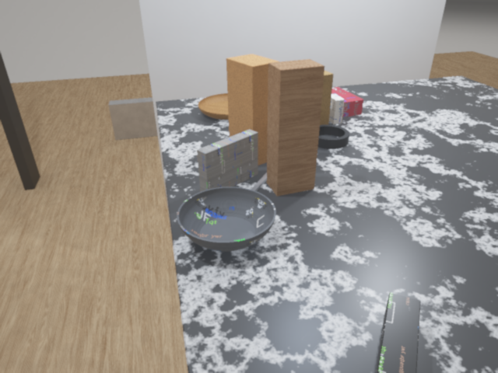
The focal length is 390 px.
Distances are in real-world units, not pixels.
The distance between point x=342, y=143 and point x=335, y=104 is 6.2in.
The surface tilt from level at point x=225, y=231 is 0°.
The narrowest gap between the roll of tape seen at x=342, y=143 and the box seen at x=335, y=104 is 2.6in.
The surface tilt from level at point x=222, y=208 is 44°.
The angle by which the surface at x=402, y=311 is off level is 0°.
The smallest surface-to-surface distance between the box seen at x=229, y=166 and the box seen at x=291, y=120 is 1.5in.
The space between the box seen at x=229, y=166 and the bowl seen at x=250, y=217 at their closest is 1.6in.
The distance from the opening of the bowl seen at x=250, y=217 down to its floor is 1.6in.
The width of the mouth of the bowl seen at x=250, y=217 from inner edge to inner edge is 6.0in.
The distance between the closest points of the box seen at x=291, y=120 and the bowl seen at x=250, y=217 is 2.7in.
